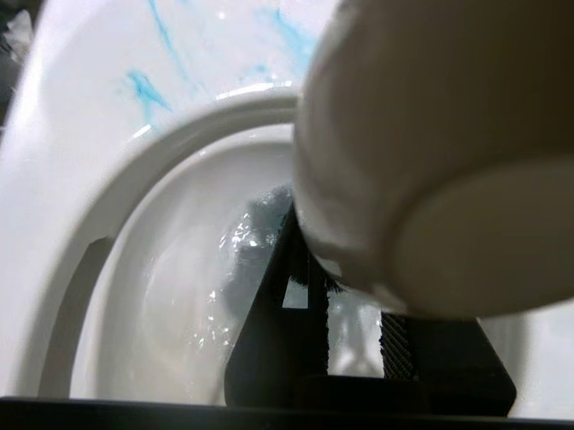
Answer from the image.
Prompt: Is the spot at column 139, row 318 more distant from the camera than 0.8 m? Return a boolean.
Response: False

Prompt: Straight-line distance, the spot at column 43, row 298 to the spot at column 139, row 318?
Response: Approximately 0.111 m

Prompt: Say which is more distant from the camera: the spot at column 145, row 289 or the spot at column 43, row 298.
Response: The spot at column 145, row 289

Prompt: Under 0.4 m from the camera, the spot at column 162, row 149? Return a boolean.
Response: True

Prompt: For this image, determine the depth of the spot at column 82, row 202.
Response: Approximately 0.216 m

